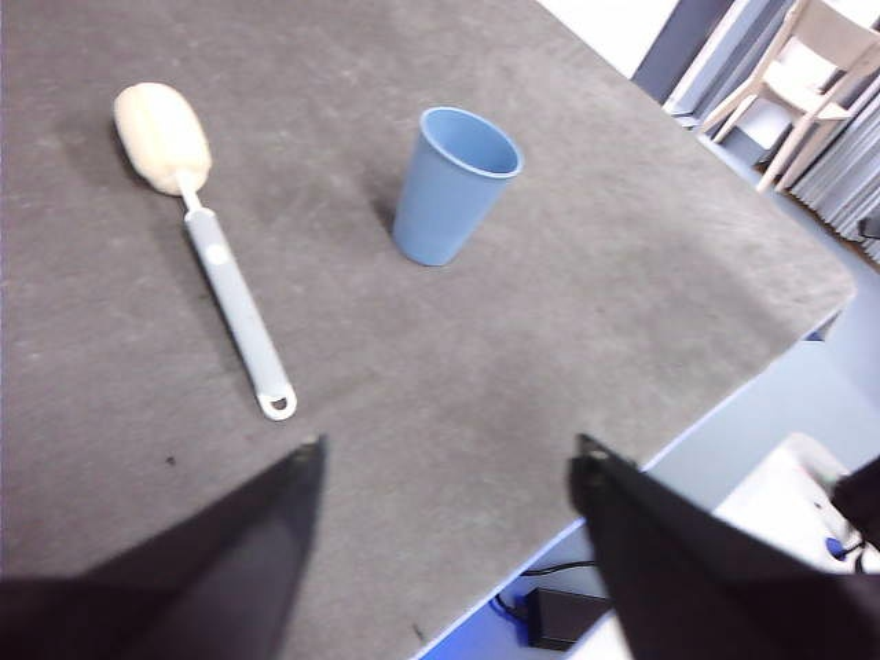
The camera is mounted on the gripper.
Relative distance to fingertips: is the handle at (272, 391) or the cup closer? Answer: handle
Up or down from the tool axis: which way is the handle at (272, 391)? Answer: down
